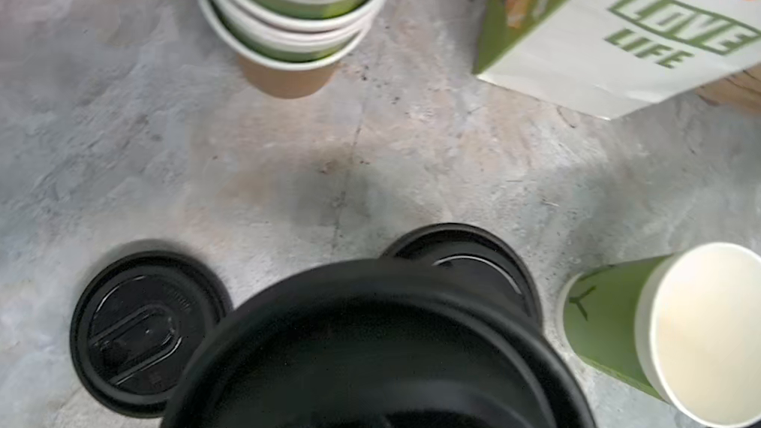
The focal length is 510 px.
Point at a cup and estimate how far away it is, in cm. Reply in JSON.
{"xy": [685, 322], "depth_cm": 32.1}
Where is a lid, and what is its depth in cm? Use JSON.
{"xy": [150, 306], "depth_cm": 27.5}
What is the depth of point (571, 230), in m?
0.37
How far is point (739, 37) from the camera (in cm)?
24.8
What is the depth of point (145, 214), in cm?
31.1
